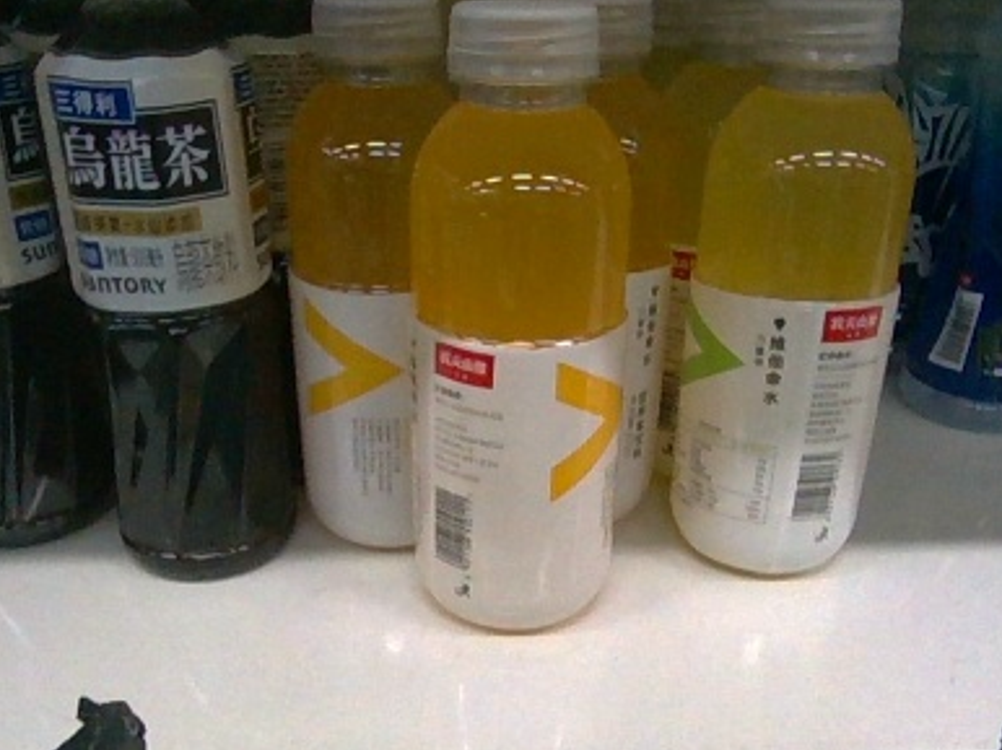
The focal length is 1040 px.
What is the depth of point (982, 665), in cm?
32.8
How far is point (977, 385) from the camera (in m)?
0.467
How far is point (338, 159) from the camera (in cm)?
31.5
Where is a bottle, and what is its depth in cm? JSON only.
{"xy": [811, 157], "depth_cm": 30.0}
